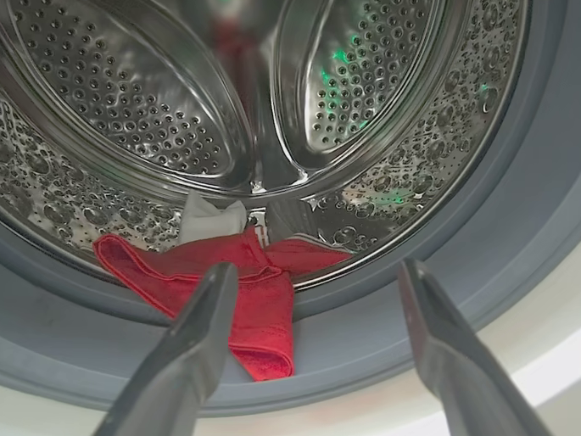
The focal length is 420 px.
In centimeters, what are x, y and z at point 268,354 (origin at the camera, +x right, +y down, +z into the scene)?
(-1.2, 7.8, 23.5)

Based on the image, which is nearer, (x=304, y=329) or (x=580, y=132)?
(x=580, y=132)

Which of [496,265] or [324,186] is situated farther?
[324,186]

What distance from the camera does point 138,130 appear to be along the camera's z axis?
0.510 m

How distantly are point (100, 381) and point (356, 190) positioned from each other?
1.227 feet

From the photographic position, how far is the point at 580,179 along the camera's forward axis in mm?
172

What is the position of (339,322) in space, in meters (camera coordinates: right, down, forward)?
(0.032, 0.066, 0.259)

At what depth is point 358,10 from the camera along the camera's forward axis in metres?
0.438

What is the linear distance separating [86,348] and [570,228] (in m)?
0.243

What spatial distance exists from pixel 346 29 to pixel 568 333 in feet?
1.198

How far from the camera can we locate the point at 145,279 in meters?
0.266

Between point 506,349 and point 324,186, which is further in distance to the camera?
point 324,186

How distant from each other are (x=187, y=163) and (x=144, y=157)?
0.172 ft

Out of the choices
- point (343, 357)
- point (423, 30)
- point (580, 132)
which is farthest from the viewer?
point (423, 30)

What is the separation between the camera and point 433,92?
1.557 ft

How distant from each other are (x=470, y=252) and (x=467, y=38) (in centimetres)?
30.2

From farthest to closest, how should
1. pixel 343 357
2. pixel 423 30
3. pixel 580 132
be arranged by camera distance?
pixel 423 30 > pixel 343 357 > pixel 580 132

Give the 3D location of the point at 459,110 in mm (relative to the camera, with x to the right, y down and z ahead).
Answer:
(178, -113, 428)

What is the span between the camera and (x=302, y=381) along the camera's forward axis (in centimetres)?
23.9

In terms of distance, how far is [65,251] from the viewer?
0.847ft

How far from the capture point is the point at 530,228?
7.66 inches

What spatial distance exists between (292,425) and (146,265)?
14.3 centimetres

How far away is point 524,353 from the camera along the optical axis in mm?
246
